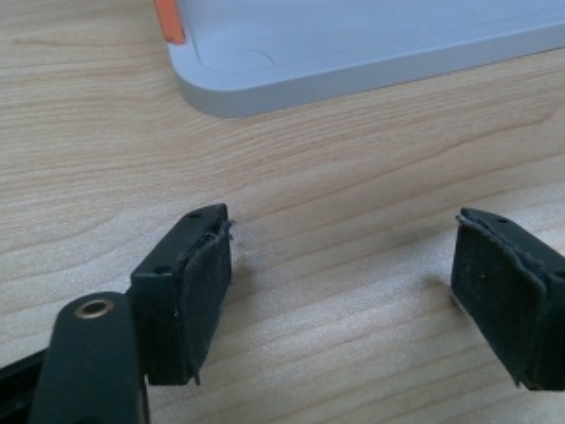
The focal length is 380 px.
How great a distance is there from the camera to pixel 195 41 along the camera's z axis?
147 mm

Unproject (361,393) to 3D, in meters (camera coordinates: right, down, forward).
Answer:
(0.019, 0.044, 0.092)

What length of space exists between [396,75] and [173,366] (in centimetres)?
12.5

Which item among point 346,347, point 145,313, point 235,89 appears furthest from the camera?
point 235,89

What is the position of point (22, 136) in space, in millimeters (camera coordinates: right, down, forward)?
(-89, -26, 137)

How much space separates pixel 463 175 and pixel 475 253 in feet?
0.168

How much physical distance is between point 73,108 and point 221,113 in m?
0.054

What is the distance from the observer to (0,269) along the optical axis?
112 millimetres

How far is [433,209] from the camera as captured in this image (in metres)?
0.118

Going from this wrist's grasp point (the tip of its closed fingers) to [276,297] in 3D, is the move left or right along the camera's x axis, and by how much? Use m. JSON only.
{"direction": "left", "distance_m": 0.018}

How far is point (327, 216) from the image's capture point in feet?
0.386

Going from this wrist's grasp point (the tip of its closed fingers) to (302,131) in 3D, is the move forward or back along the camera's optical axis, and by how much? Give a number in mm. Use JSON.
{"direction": "forward", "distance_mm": 22}

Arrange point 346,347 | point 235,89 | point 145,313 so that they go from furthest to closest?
point 235,89 → point 346,347 → point 145,313

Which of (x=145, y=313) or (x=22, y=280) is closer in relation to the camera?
(x=145, y=313)

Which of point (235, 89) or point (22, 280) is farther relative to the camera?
point (235, 89)

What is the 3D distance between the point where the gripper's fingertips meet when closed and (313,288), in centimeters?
1.7

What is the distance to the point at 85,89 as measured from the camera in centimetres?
14.8

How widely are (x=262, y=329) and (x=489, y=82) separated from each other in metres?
0.127

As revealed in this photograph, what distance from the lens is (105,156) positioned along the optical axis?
131 millimetres

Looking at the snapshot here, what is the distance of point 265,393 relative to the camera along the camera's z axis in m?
0.093

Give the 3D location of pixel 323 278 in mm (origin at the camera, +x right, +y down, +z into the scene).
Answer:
(12, 19, 108)

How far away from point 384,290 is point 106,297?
70 mm

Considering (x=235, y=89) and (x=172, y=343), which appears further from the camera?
(x=235, y=89)

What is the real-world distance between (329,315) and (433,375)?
3.0 cm

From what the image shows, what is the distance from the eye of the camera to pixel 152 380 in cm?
7.1

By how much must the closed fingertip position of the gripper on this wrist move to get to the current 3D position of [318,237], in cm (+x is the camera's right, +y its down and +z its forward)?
(-0.6, 0.0, 0.1)

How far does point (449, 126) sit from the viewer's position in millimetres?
134
